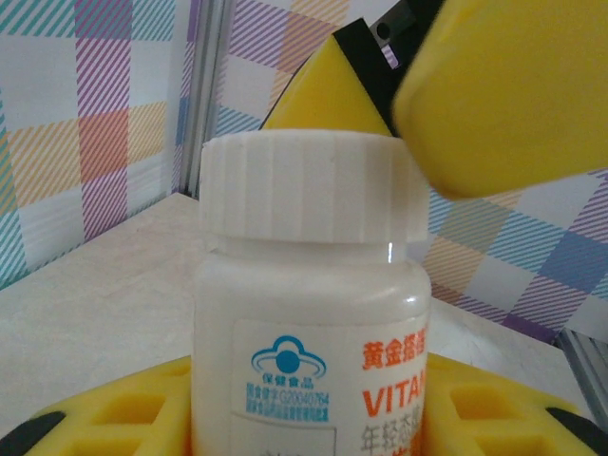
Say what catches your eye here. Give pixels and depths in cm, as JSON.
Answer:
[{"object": "small white bottle", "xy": [309, 314], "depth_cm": 4.8}]

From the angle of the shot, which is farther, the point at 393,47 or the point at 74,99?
the point at 74,99

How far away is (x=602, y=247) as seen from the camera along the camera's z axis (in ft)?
1.895

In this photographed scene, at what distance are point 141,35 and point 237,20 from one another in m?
0.181

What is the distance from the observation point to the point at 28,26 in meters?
0.352

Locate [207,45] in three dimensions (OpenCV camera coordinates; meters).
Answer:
(-0.150, -0.303, 0.610)

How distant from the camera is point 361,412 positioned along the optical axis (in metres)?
0.049

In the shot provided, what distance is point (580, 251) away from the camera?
1.934 ft

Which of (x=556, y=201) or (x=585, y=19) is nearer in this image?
(x=585, y=19)

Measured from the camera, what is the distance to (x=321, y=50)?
115 millimetres

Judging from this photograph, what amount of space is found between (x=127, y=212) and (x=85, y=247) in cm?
11.3

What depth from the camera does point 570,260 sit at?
1.964ft

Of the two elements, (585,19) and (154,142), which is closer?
(585,19)

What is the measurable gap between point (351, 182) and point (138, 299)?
45.4cm

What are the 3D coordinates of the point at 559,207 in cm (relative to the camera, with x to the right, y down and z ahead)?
(40.5, -3.4, 57.5)

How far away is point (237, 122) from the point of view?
677mm

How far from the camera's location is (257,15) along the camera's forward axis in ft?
1.956

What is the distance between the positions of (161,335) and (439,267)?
48.2cm
